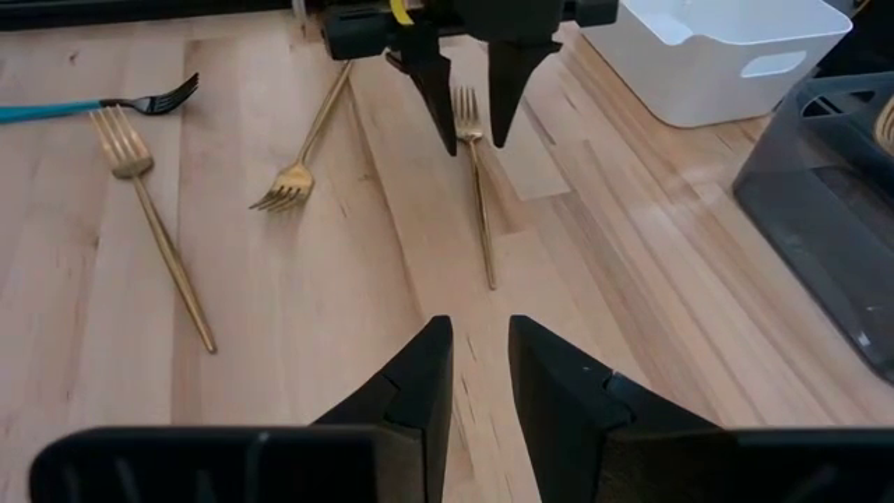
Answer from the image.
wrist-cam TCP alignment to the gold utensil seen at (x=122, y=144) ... left: 24 centimeters and up: 2 centimeters
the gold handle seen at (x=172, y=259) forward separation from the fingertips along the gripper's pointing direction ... 16 centimeters
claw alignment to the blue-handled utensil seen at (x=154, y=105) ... left: 24 centimeters and up: 4 centimeters
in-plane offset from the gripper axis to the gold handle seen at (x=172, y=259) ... left: 18 centimeters and down: 4 centimeters
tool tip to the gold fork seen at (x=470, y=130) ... 29 centimeters
